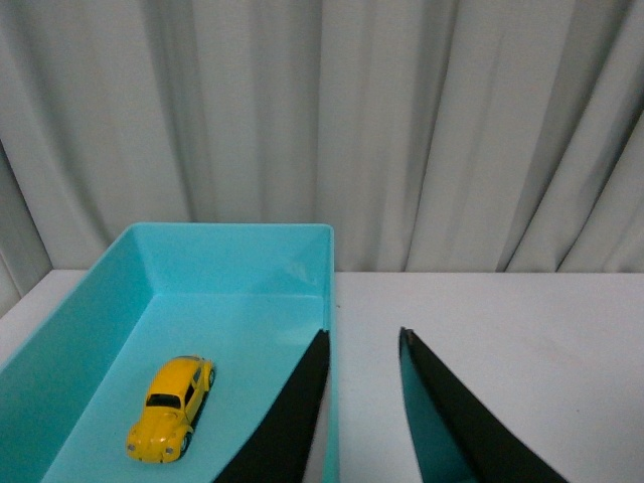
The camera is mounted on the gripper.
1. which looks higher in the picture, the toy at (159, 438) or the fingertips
The fingertips
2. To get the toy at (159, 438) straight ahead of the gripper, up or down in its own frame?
Down
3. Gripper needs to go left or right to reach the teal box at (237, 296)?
Left
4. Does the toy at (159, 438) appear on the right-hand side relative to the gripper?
No
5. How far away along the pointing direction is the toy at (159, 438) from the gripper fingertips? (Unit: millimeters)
118mm
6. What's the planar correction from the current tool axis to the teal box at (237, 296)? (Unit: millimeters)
115mm left; 241mm down
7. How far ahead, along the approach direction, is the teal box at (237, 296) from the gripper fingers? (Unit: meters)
0.335m
